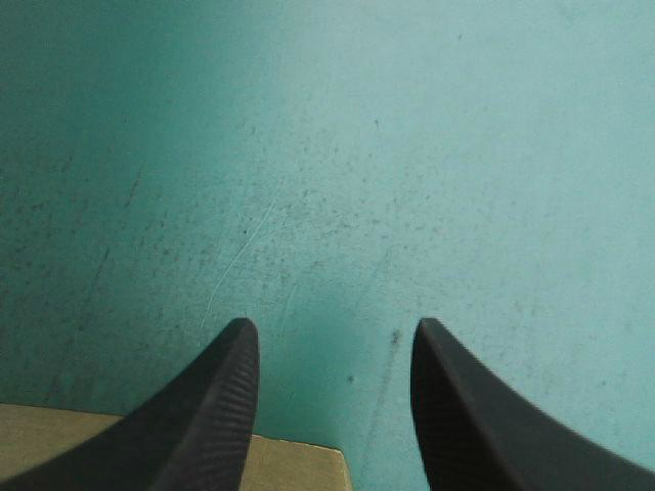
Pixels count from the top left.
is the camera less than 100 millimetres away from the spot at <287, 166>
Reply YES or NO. NO
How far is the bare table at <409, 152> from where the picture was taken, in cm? About 33.8 centimetres.
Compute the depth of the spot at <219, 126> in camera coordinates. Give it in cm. The camera is 33.9 centimetres from the spot at <219, 126>.
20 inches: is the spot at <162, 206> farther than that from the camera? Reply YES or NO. NO
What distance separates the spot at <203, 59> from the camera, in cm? I'd estimate 34.6 centimetres.
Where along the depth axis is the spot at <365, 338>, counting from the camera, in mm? Somewhere near 318 millimetres.
